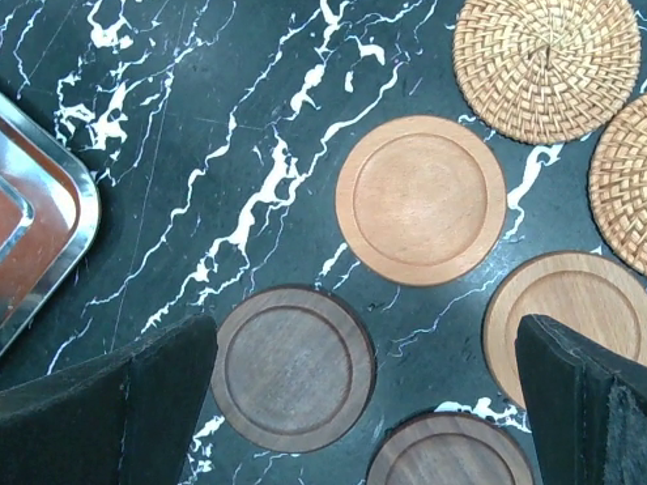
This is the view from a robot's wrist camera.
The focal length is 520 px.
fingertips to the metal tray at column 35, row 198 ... 24.5 cm
